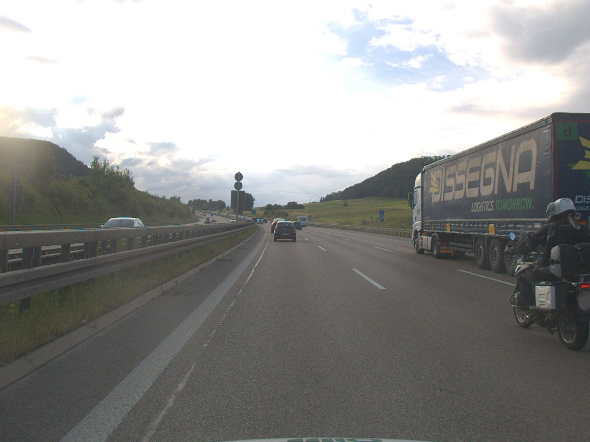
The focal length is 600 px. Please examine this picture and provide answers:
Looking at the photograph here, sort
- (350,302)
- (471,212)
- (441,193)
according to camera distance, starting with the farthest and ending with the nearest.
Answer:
(441,193) → (471,212) → (350,302)

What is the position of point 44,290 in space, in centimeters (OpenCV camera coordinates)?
(-312, 82, 744)

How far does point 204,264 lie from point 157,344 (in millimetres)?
12068

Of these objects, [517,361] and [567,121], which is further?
[567,121]

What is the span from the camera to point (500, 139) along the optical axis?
17987 millimetres

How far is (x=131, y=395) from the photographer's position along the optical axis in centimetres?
526

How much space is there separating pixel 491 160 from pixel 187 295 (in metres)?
11.3

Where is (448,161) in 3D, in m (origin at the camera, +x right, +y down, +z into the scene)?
(6.09, -2.26, 23.51)

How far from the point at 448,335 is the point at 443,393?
288 cm

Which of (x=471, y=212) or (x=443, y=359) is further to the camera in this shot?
(x=471, y=212)

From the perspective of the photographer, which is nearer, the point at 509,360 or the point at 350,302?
the point at 509,360

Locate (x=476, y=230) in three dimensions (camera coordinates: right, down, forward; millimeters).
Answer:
(6178, 301, 20184)

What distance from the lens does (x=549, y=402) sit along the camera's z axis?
5.16 m

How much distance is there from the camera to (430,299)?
472 inches

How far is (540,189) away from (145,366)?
12.0 metres

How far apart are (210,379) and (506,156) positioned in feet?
46.1

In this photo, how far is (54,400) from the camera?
16.6 ft

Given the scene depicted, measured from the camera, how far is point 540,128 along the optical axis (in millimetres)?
15169

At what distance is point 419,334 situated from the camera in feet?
27.0

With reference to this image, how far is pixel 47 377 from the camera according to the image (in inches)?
227

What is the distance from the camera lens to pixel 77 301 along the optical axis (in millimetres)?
8853

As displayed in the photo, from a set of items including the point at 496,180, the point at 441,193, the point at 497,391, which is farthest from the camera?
the point at 441,193

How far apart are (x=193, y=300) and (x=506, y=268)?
996 centimetres
